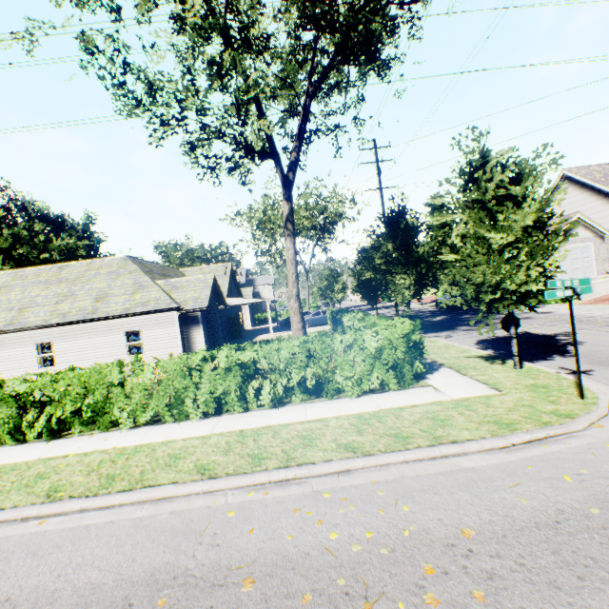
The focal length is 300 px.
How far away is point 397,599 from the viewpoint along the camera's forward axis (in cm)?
284

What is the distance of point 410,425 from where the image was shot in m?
6.09

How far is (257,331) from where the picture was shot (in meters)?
34.9

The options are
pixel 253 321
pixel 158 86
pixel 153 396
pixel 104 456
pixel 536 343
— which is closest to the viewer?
pixel 104 456

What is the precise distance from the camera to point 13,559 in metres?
4.05

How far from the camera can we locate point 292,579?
3188 millimetres

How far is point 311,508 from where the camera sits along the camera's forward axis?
4246 millimetres

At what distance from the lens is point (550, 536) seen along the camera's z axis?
3.29m

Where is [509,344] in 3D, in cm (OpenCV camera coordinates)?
(819, 162, 1216)

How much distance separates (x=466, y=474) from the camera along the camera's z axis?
4.53 meters

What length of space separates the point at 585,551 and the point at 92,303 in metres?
21.7

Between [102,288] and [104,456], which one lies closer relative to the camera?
[104,456]

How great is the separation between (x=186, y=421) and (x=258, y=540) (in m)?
5.09

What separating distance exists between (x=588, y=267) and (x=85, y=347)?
3935 centimetres

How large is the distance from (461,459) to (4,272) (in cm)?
3000

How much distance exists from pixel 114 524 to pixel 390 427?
4.87m

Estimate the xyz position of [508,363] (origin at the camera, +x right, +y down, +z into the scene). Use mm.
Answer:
(6232, 1816, 9297)

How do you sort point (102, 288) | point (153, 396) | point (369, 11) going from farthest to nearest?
point (102, 288)
point (369, 11)
point (153, 396)

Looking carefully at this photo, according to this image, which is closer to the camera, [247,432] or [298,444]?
[298,444]

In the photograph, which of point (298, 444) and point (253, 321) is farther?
point (253, 321)

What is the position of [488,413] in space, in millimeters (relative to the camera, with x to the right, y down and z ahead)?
(3730, 2207, 6168)

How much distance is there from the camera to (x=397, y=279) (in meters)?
16.0

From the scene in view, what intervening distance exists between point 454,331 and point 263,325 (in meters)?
29.9
